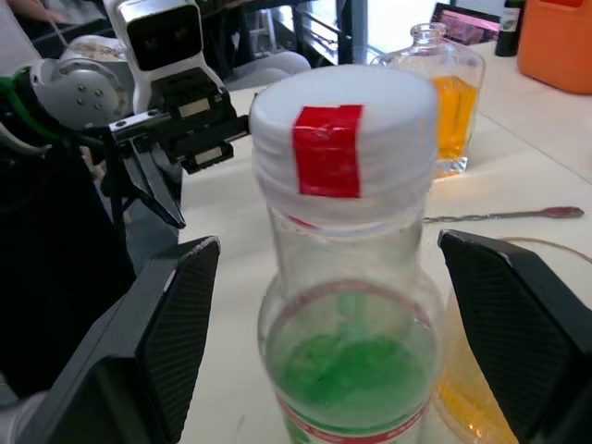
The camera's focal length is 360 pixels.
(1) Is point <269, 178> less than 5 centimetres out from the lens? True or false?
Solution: false
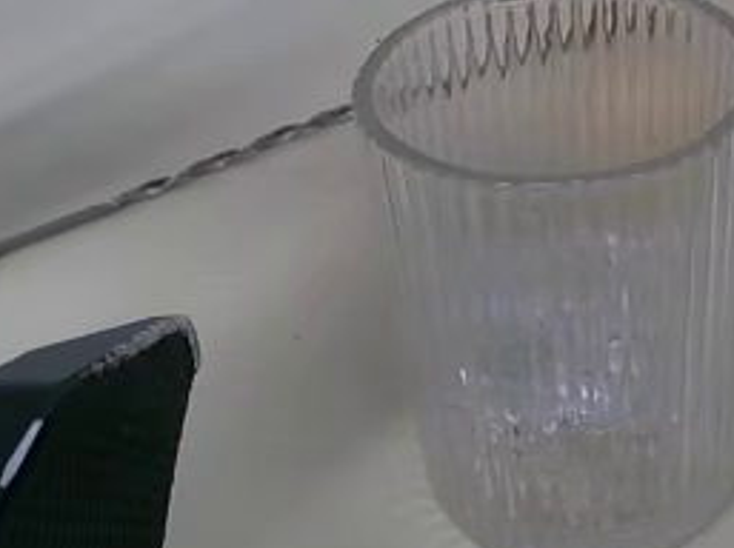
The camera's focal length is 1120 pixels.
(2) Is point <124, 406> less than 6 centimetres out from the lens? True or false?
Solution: false
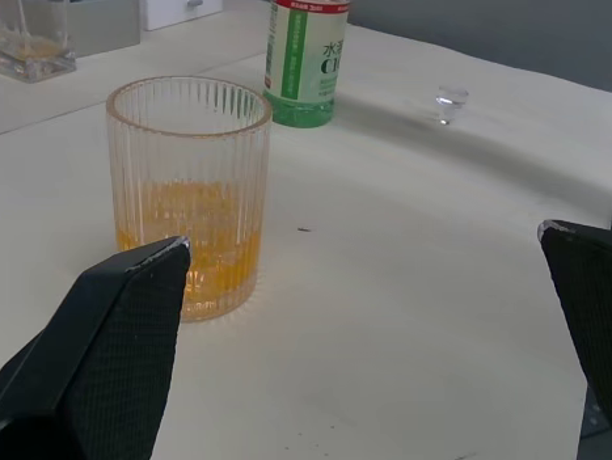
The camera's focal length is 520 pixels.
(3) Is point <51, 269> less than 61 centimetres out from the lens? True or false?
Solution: true
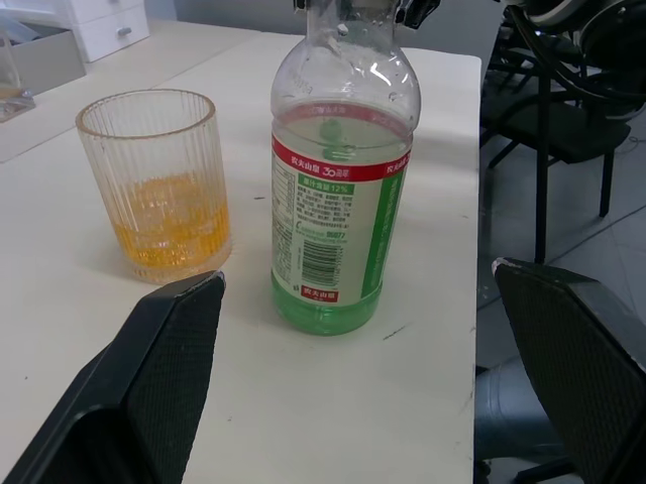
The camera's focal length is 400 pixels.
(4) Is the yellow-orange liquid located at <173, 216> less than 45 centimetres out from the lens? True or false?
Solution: true
